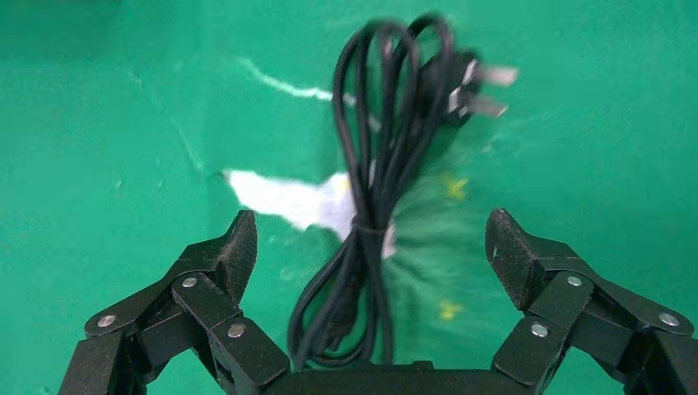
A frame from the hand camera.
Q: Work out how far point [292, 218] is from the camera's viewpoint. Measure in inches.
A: Point [292, 218] sits about 8.8 inches away.
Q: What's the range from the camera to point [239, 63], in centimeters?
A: It's about 21.9 centimeters away.
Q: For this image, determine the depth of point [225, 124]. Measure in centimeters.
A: About 22.6 centimeters from the camera.
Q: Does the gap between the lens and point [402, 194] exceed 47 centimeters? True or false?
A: False
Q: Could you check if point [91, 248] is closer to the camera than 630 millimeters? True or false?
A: True
